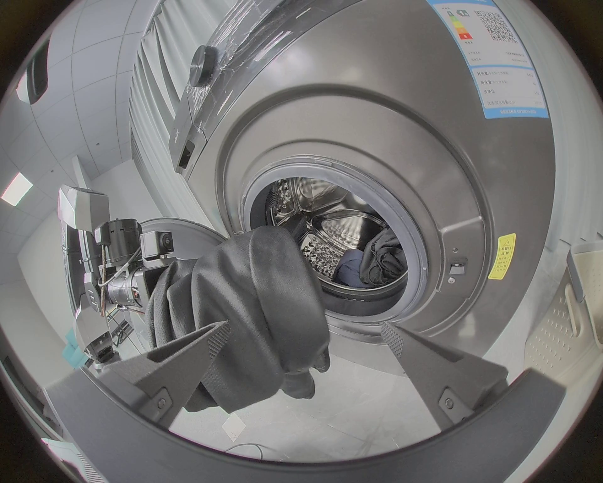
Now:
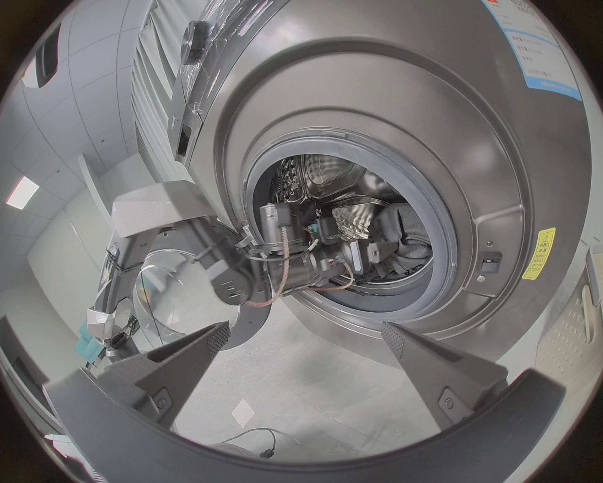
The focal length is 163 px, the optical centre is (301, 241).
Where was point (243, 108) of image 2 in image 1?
[245, 133]
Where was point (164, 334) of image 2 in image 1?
[157, 340]
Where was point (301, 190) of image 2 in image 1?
[292, 204]
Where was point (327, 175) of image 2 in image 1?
[317, 190]
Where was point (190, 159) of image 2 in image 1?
[190, 172]
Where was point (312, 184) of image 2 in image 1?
[303, 198]
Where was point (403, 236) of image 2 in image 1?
[384, 247]
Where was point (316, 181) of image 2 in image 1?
[307, 195]
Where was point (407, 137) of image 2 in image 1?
[381, 166]
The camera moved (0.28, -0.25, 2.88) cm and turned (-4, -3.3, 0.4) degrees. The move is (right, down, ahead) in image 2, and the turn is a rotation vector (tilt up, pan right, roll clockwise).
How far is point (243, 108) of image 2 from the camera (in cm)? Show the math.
In image 1: (245, 133)
Lens distortion: too large to triangulate
Estimated depth ≈ 14.5 cm
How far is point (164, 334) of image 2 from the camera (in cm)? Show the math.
In image 1: (157, 340)
Lens distortion: too large to triangulate
Estimated depth ≈ 36.2 cm
